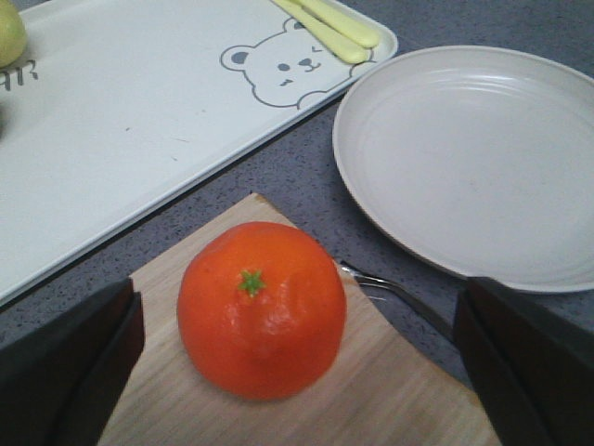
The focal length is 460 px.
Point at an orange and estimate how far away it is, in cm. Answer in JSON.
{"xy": [263, 302], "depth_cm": 16.9}
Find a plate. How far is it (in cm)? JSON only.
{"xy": [465, 143], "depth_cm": 31.2}
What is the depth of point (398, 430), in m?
0.191
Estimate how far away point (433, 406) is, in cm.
19.7
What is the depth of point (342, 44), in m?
0.374
